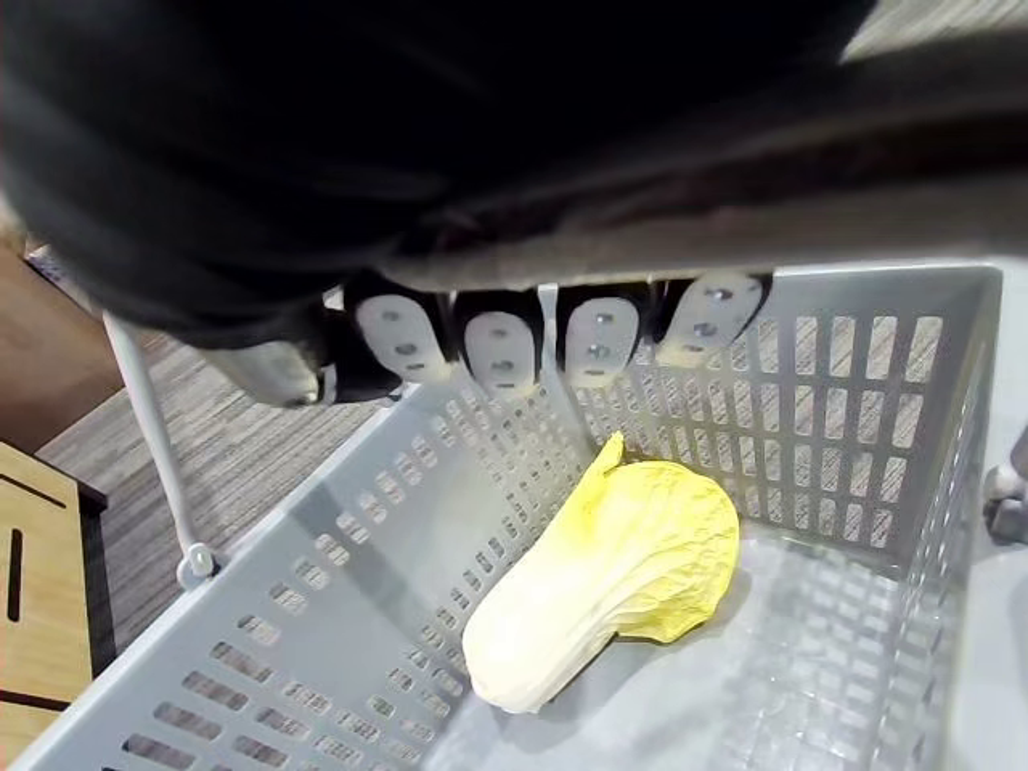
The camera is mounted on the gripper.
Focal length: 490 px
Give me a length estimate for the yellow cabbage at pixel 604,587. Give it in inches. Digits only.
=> 6.6
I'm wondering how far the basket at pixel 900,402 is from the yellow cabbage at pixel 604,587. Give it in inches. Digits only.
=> 6.5
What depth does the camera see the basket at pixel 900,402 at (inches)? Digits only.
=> 8.2
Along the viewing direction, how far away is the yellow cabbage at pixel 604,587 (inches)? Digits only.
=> 10.6
